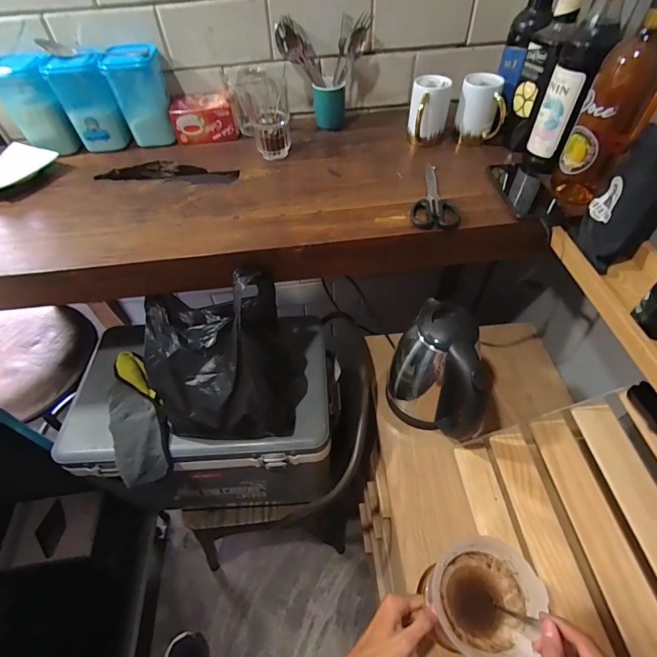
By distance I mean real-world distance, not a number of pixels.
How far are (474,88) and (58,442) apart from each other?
0.951m

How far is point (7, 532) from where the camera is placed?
0.912m

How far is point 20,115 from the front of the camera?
683 millimetres

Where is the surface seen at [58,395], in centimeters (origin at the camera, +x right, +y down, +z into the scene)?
(-60.4, 15.0, 84.5)

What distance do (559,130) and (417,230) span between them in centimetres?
27.4

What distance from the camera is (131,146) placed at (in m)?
0.748

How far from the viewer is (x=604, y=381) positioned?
65.8 centimetres

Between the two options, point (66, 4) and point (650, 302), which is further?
point (66, 4)

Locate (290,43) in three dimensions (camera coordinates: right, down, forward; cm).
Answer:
(-6.6, -49.8, 65.8)

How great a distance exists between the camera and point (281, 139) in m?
0.688

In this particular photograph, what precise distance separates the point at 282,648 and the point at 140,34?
1.481 metres

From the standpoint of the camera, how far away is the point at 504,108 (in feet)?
2.159

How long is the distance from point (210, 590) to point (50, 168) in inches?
46.91

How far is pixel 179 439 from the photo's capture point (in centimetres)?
66.6

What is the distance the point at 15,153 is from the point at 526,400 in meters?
1.076

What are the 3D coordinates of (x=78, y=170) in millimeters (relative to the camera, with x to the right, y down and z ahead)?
(-463, -292, 697)

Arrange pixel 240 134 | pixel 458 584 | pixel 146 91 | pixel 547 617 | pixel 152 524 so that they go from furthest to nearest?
1. pixel 152 524
2. pixel 240 134
3. pixel 146 91
4. pixel 458 584
5. pixel 547 617

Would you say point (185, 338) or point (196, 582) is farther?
point (196, 582)

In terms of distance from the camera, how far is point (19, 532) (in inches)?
35.39

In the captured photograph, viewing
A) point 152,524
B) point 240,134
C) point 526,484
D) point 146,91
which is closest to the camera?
point 526,484

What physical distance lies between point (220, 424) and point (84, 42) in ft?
2.343

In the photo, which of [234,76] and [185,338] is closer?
[185,338]

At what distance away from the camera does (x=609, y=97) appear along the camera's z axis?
0.487m
